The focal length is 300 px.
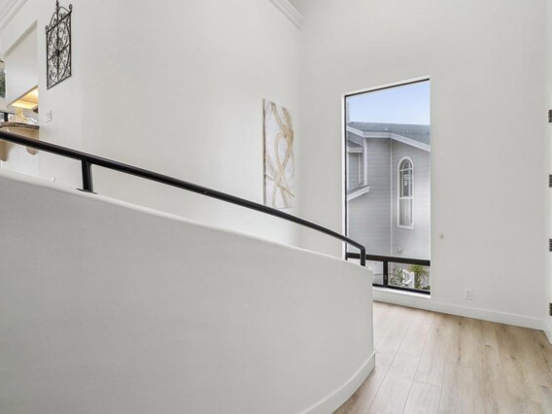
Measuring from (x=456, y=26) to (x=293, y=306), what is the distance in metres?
3.89

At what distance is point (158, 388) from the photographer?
1.09m

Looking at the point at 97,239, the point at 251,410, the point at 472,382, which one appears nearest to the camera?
the point at 97,239

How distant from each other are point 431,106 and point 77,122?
3.80m

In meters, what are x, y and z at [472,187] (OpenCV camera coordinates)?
(2.27, -0.23, 3.51)

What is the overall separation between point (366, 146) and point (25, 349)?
14.1 feet

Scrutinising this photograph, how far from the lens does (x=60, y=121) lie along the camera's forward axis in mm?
2606

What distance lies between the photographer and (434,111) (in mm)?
3727

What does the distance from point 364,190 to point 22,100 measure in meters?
4.75

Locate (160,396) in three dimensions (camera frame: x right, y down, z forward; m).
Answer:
(-0.42, 0.69, 1.09)

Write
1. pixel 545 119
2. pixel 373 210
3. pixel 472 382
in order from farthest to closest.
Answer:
pixel 373 210 > pixel 545 119 > pixel 472 382

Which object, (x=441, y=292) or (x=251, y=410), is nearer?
(x=251, y=410)

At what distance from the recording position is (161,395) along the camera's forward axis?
43.2 inches

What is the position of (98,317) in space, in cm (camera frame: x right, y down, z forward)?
(-55, 34, 94)

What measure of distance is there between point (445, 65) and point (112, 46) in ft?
11.8

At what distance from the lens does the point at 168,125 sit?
2.72 metres

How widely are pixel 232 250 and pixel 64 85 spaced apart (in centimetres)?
240

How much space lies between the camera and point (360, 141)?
14.5 feet

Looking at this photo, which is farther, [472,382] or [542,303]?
[542,303]

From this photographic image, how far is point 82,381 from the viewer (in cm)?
91

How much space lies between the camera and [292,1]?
189 inches

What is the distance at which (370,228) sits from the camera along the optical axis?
4.36m

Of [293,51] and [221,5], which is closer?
[221,5]
